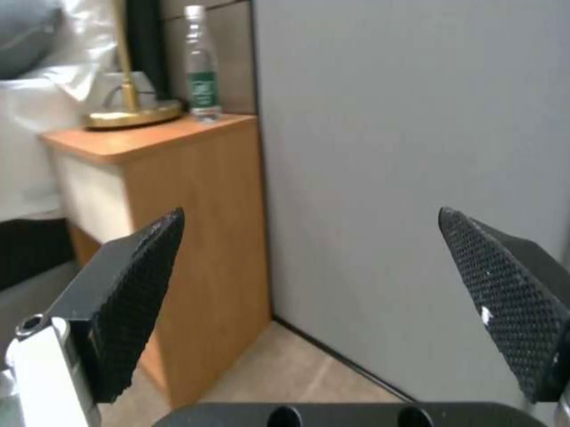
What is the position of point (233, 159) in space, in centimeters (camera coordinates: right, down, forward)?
(-11.8, -8.8, 64.9)

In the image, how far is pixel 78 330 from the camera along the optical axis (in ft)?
0.230

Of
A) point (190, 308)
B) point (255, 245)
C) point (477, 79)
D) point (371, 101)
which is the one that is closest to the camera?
point (477, 79)

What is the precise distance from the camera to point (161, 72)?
2.883 feet

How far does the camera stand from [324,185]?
61.9 cm

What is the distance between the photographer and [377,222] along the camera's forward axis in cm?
56.2

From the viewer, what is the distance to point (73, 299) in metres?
0.076

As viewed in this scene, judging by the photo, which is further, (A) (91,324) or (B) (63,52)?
(B) (63,52)

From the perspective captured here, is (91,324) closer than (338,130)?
Yes

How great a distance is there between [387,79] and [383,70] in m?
0.013

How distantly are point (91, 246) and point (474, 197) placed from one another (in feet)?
2.947

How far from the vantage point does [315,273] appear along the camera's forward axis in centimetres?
71.1

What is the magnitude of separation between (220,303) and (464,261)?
0.645m

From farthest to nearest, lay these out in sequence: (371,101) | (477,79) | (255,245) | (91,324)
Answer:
(255,245)
(371,101)
(477,79)
(91,324)

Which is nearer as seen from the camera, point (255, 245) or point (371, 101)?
point (371, 101)

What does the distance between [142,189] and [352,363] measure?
55.8 cm

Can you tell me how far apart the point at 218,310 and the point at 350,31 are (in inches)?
20.85

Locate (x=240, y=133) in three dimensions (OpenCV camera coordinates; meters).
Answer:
(-0.102, -0.132, 0.655)

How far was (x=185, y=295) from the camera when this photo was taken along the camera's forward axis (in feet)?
1.990

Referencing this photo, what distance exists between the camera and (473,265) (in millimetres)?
98

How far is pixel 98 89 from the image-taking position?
2.506ft

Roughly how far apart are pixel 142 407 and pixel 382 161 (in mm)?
675

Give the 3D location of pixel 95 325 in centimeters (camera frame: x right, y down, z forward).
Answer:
(-4.7, 2.1, 7.1)
